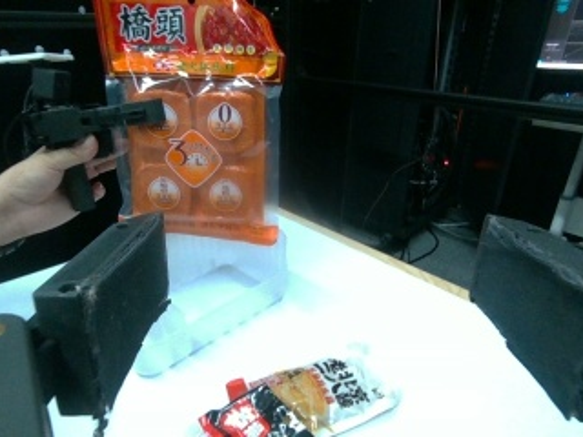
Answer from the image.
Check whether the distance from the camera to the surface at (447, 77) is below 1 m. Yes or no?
no
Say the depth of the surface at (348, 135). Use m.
1.68
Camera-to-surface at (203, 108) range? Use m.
0.40
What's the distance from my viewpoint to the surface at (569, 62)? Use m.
1.36
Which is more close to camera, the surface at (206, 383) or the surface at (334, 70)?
surface at (206, 383)
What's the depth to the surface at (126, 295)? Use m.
0.08
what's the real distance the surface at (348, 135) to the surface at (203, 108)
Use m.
1.34
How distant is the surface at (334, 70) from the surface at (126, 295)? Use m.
1.68
